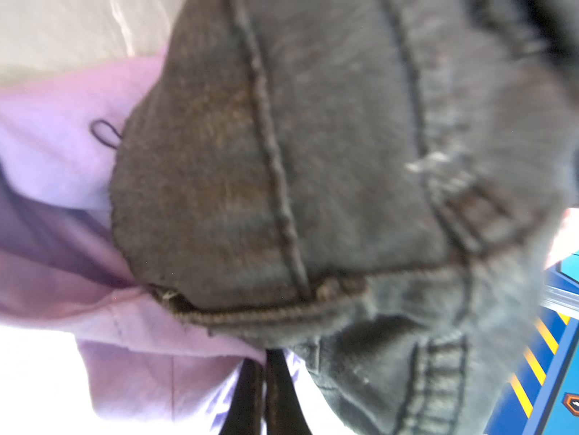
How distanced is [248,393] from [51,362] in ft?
0.300

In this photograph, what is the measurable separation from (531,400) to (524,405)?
0.021 m

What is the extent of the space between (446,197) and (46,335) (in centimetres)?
14.1

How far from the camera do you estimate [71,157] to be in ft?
0.224

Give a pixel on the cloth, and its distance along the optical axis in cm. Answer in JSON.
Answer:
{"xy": [38, 150], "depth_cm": 6.3}

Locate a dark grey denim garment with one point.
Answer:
(301,169)

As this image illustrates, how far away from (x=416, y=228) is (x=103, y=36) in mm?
116

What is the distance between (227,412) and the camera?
60mm

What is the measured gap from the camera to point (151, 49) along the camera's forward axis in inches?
3.59

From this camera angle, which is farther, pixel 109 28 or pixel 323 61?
pixel 109 28

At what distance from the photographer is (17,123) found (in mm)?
60

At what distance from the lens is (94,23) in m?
0.080

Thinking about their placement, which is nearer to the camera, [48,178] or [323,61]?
[323,61]

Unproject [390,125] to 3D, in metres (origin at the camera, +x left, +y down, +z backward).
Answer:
(-0.018, -0.015, -0.045)

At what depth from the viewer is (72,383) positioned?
3.87 inches

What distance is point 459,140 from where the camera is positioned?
46 millimetres

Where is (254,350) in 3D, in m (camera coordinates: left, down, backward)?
(0.012, 0.040, -0.078)

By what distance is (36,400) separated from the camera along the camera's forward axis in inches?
3.60

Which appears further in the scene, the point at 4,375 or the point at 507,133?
the point at 4,375
